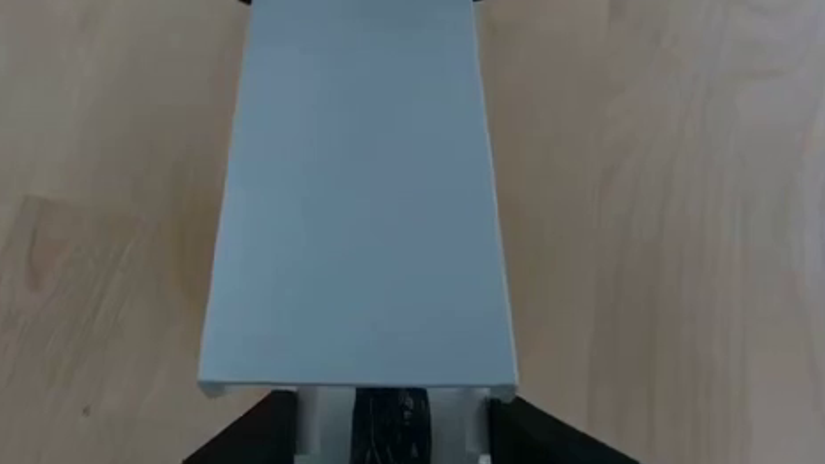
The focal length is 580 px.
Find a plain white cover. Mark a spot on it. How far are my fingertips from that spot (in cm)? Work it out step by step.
Where the fingertips would meet: at (387, 411), depth ≈ 10.9 cm
Plain white cover: at (360, 291), depth ≈ 8.9 cm
Ahead = object depth − fingertip depth = 8.9 − 10.9 = -2.0 cm
Right of the fingertips ≈ -0.6 cm
Down from the fingertips ≈ -2.2 cm
Straight-line distance = √(ahead² + right² + down²) = √((-2.0)² + (-0.6)² + (-2.2)²) = 3.0 cm
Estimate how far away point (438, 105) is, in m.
0.105
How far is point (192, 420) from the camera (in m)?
0.153
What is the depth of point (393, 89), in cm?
10.7
